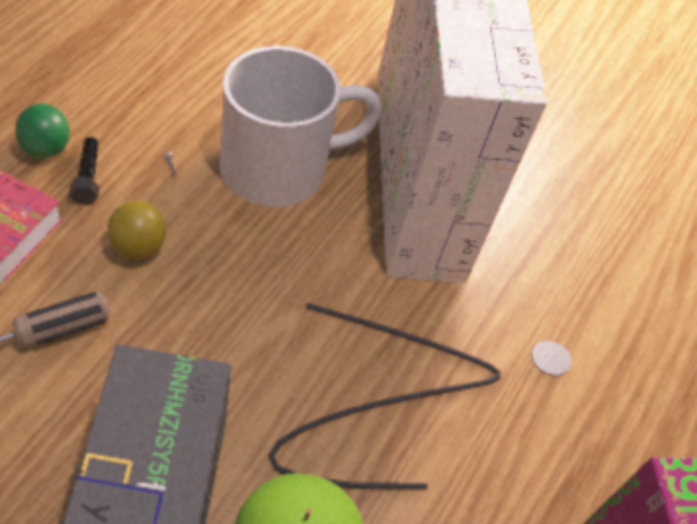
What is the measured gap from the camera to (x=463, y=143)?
51.8 cm

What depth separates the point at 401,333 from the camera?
1.918 feet

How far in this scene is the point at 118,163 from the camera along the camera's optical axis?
64.4 centimetres

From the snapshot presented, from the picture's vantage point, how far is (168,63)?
718 mm

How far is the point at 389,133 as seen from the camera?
2.155 ft

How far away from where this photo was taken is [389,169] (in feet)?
2.110

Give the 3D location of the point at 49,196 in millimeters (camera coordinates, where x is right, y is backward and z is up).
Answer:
(-205, -589, 46)

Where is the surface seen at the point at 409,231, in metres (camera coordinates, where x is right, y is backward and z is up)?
(0.038, -0.578, 0.019)

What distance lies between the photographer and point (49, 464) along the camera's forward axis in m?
0.492

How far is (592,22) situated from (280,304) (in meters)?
0.425

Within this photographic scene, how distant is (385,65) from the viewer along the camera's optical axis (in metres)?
0.704

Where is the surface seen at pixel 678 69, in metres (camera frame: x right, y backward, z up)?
(0.277, -0.802, 0.162)

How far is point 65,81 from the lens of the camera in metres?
0.689
